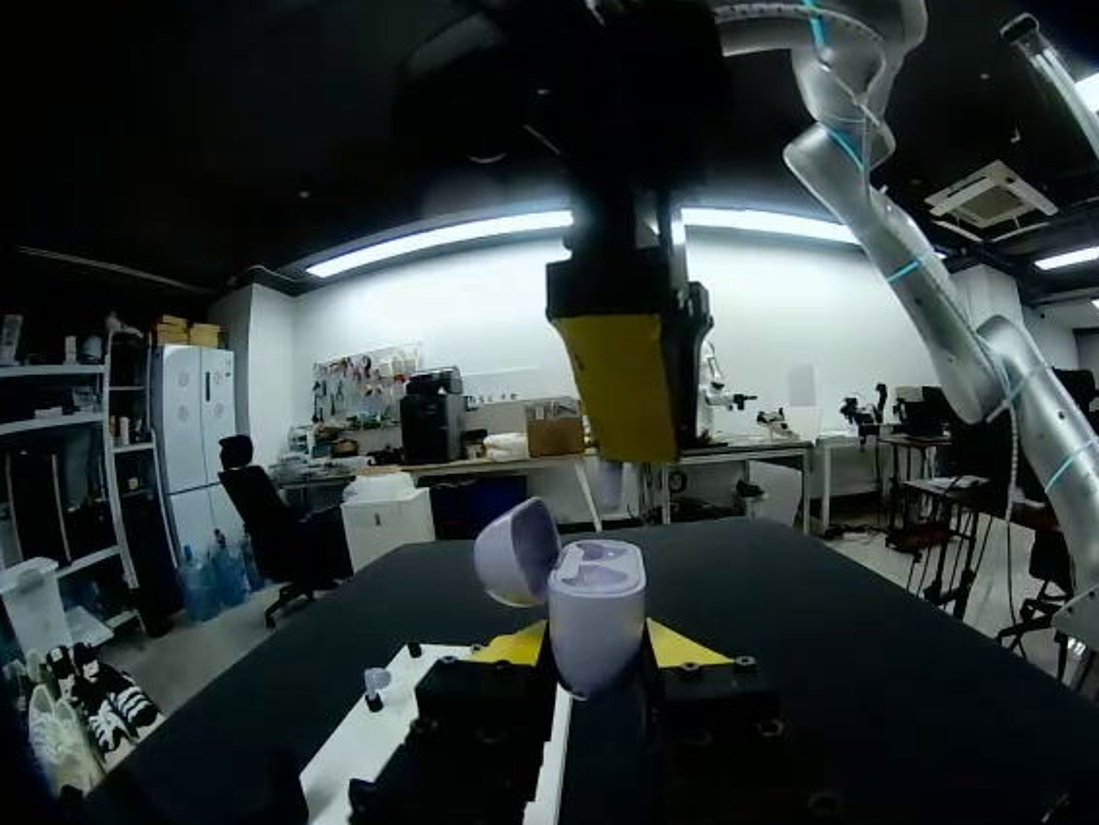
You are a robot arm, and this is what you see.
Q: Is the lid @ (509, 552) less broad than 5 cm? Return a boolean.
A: true
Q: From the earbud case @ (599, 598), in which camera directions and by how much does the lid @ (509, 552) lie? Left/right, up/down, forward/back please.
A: 2.3 cm left, 1.1 cm up and 0.4 cm forward
